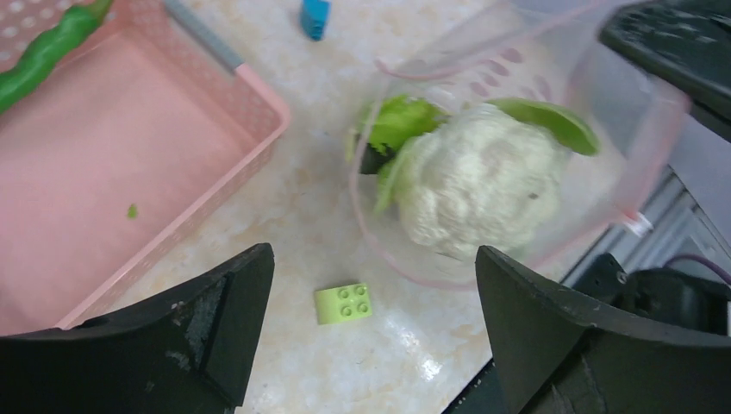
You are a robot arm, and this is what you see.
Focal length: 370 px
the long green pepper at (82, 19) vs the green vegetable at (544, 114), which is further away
long green pepper
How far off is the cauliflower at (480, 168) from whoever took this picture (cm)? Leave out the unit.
21.2
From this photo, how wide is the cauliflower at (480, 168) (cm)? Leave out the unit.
9.6
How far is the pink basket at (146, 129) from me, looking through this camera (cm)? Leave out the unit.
35.0
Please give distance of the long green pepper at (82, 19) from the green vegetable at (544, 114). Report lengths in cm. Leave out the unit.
35.5
